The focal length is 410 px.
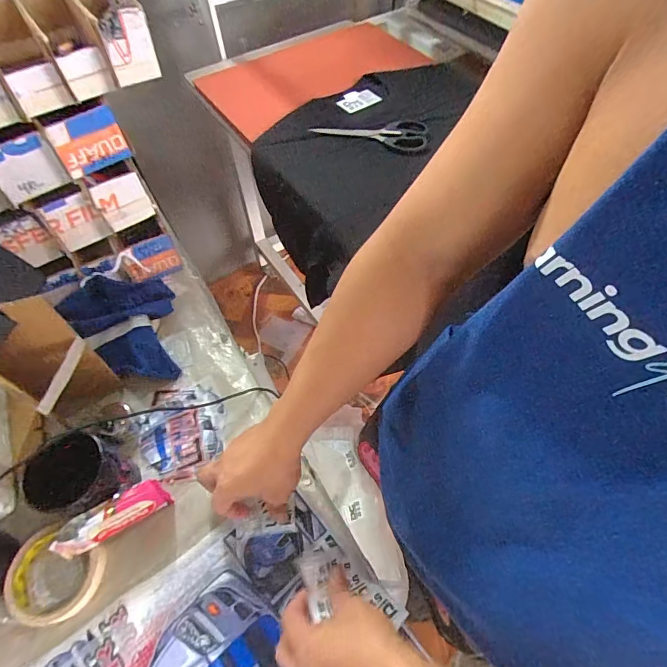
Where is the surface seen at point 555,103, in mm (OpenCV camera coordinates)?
(105, -108, 194)

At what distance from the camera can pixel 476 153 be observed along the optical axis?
24.0 centimetres

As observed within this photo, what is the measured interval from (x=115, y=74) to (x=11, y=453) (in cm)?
49.4

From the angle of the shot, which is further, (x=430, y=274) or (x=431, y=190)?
(x=430, y=274)

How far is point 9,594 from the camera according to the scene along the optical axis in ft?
1.43

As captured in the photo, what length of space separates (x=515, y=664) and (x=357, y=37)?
1.10m

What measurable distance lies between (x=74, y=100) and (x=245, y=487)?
514mm

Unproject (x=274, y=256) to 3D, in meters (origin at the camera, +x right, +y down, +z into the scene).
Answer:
(-0.207, -0.270, 1.450)

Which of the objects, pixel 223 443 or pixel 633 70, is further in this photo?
pixel 223 443

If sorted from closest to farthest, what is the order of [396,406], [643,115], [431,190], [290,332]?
[643,115] < [431,190] < [396,406] < [290,332]

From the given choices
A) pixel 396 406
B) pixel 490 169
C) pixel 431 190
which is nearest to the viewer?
pixel 490 169

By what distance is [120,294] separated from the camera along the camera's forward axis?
598 mm

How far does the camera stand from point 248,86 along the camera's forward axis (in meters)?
0.86

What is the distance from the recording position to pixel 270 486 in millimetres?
408

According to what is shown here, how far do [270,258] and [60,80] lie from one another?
987 millimetres

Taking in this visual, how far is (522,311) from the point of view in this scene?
0.23 metres

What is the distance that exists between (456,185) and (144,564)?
49.6cm

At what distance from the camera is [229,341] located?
2.002 ft

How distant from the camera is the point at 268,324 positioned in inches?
62.59

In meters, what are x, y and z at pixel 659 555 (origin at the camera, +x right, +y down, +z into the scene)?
(0.151, 0.103, 0.192)

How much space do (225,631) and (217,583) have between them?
4.5cm

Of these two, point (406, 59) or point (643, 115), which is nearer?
point (643, 115)

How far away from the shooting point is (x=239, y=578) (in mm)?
446
